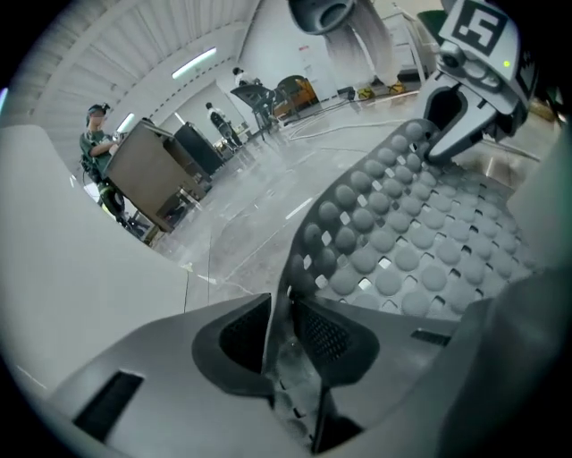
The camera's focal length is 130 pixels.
depth at the point at (339, 283):
4 in
depth at the point at (256, 171):
21 in
depth at the point at (324, 109):
36 in
depth at the point at (283, 168):
15 in
depth at the point at (263, 161):
23 in
depth at the point at (223, 193):
24 in
